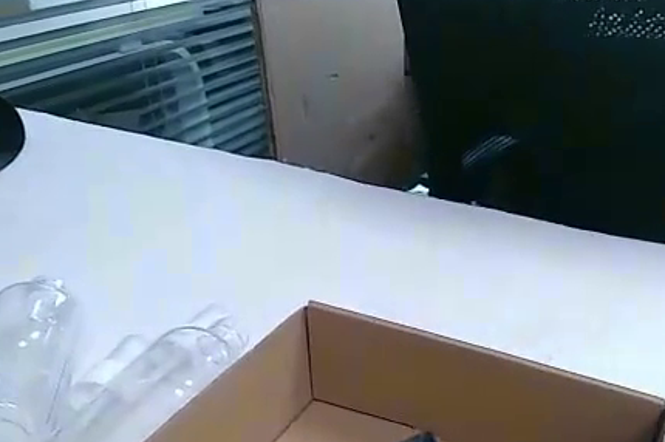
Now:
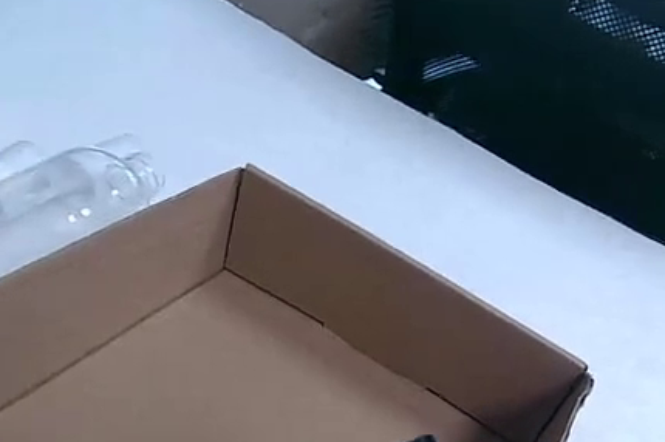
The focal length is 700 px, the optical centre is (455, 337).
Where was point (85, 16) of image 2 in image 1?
[161, 213]
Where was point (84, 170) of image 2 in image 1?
[180, 347]
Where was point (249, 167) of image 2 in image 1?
[311, 303]
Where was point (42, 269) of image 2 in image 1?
out of view
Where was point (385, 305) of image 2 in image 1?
[460, 394]
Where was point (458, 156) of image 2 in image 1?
[508, 234]
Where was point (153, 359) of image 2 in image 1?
out of view
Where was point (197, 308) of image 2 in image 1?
[297, 441]
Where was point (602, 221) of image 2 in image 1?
out of view
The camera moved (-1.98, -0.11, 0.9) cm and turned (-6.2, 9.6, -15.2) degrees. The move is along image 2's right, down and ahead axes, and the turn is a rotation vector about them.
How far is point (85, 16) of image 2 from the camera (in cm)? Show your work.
Same point in image 1: (161, 213)
Lens distortion: small
Corrected for the turn = (161, 213) rotated by (6.2, -9.6, 15.2) degrees = (60, 20)
Disparity in x = 60 − 85 = -25 px
Pixels from centre = 60 − 455 = -395 px
Depth = (focal length × move right − pixels from centre × move ahead) / disparity = (700 × (-1.98) − (-395) × 0.9) / (-25) = (-1386 − (-355.5)) / (-25) = -1030.5 / (-25) = 41.2 cm
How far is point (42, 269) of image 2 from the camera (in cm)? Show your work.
Same point in image 1: out of view, so can't triangulate
Depth ≈ 20.2 cm
